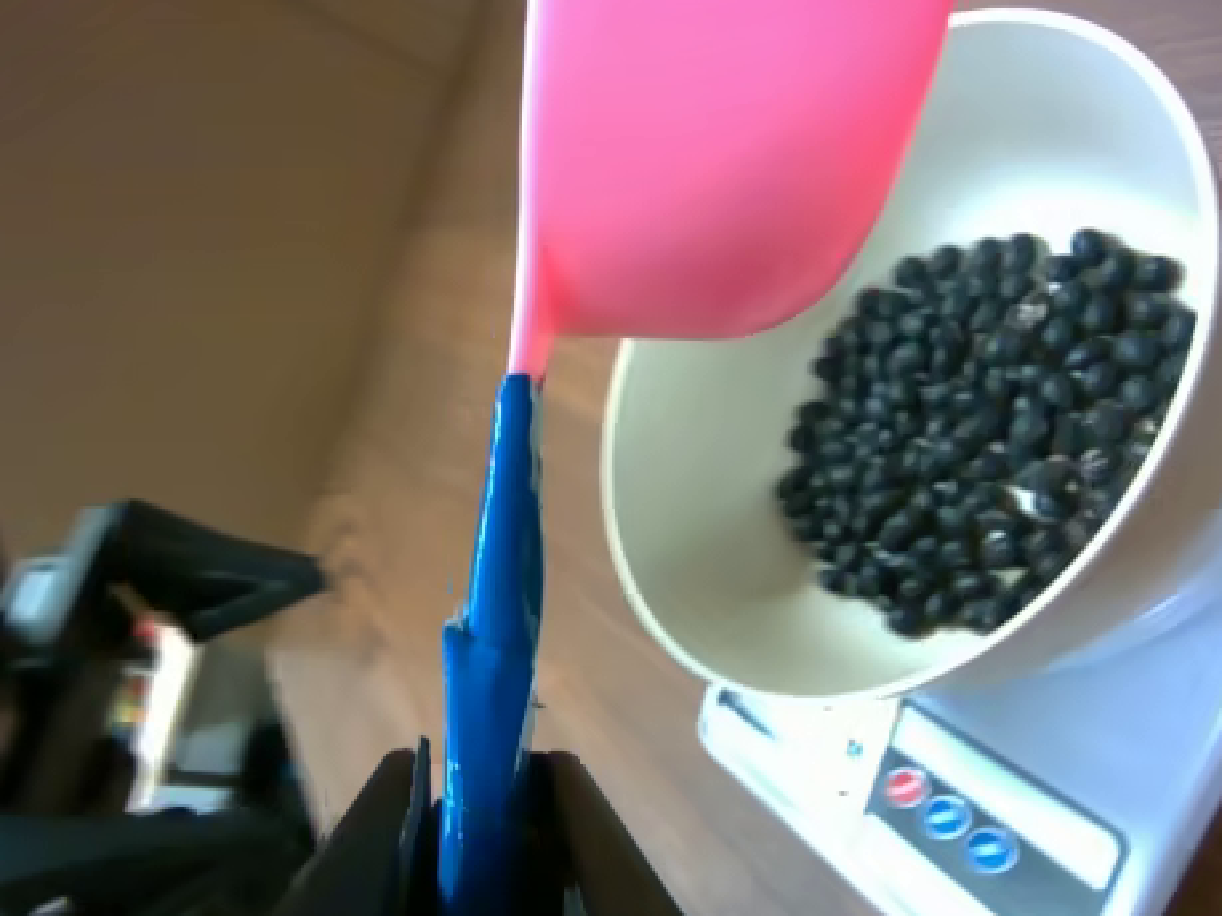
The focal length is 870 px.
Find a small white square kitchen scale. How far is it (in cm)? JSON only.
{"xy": [1007, 805], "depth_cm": 22.4}
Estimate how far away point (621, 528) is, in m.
0.268
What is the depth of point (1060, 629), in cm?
16.9
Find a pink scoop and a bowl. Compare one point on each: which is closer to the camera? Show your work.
Pink scoop: pixel (722, 107), depth ~ 9.6 cm
Bowl: pixel (1060, 145), depth ~ 21.0 cm
Depths: 9.6 < 21.0
Closer to the camera: pink scoop
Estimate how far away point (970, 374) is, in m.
0.236
